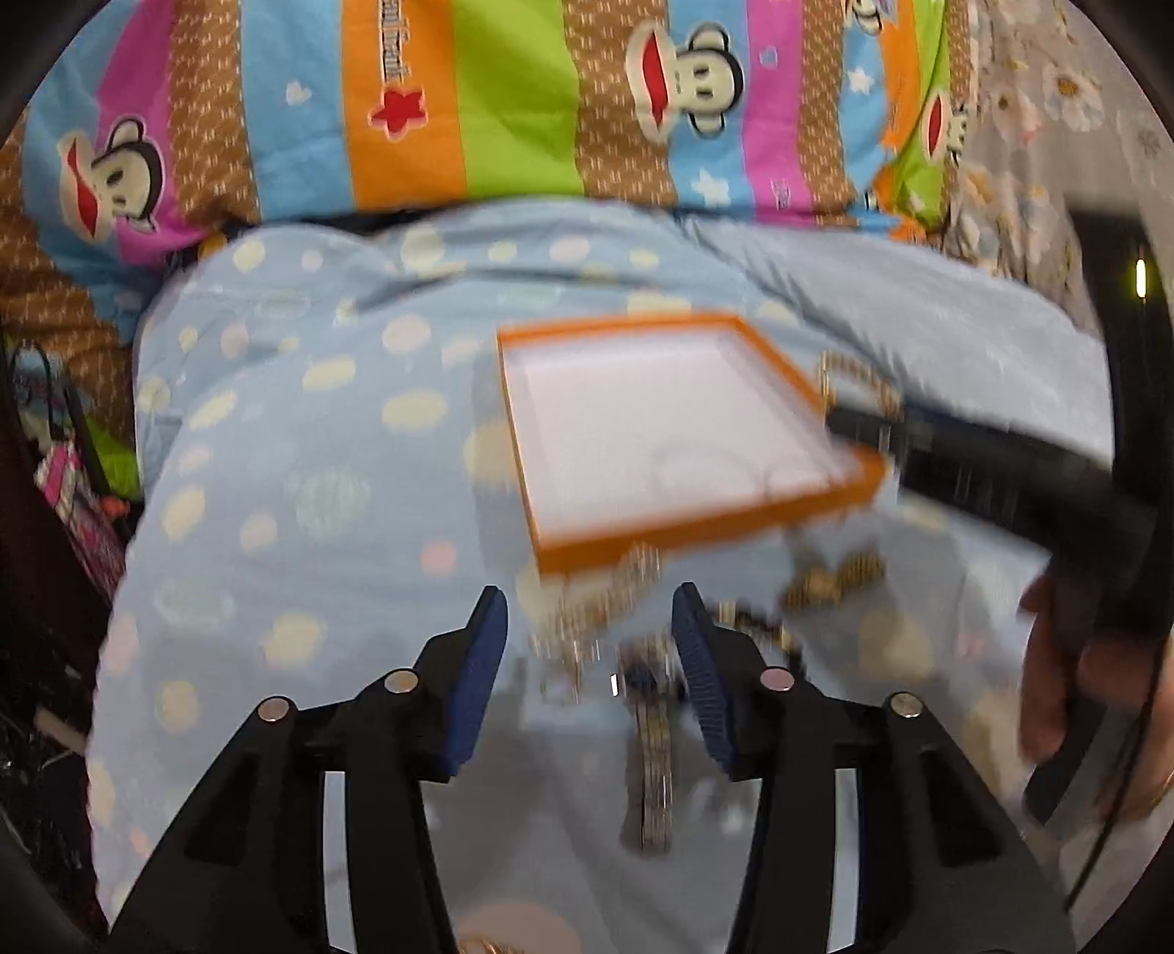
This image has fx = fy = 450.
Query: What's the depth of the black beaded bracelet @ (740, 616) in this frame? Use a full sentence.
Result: Looking through the camera, the black beaded bracelet @ (740, 616) is about 192 mm away.
